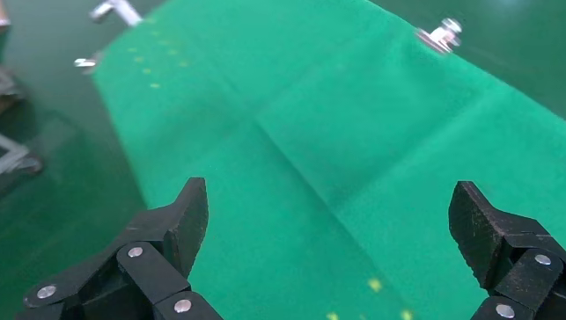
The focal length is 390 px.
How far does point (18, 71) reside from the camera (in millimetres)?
2710

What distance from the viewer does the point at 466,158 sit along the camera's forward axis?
53.0 cm

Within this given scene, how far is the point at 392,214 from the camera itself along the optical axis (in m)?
0.545

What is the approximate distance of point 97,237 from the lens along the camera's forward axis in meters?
1.691

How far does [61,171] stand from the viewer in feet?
6.574

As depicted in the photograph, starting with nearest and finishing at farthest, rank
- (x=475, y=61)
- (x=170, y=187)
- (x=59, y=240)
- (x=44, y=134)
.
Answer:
(x=475, y=61) → (x=170, y=187) → (x=59, y=240) → (x=44, y=134)

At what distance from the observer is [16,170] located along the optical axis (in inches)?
85.68

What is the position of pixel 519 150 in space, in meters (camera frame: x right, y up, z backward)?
(0.323, 0.013, -0.502)

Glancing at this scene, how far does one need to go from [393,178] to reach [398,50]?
9.81 inches

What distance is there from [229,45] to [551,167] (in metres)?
0.685

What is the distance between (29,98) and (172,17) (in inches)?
75.66

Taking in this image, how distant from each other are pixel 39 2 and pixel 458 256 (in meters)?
3.624

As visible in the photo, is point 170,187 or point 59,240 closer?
point 170,187

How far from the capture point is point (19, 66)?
2.739m

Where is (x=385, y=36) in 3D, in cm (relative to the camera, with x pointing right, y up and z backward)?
(19.0, 22.7, -69.9)

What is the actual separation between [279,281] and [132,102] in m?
0.618

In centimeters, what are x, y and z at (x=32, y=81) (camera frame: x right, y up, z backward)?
(-160.4, 50.4, -256.2)

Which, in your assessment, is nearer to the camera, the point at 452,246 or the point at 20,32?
the point at 452,246

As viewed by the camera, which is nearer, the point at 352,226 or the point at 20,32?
the point at 352,226

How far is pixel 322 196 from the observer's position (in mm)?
610

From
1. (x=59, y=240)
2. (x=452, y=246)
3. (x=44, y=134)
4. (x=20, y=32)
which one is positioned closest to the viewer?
(x=452, y=246)

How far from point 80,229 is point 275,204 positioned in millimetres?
1438

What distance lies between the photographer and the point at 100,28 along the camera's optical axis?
2501 mm
